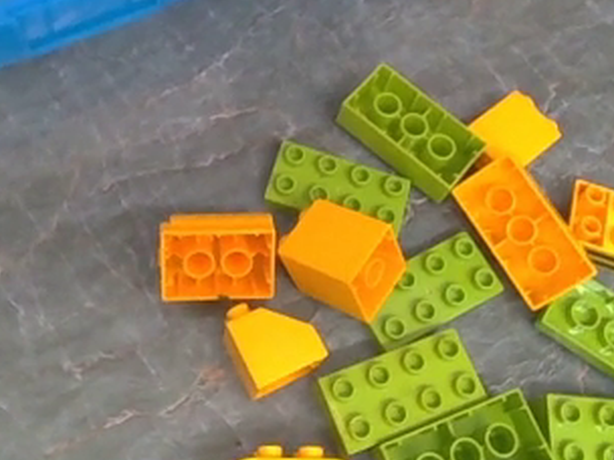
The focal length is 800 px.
Is the small orange plastic brick at <342, 257> narrow enough to go between the gripper's fingers at their full opening of 2 centimeters?
(A) Yes (B) No
B

From this view, does the orange lego at <503, 202> appear wider than 1 centimeter?
(A) No (B) Yes
B

Taking the orange lego at <503, 202> as the reference point, is the green lego at <396, 392> to the right or to the left in the picture?
(A) left (B) right
A

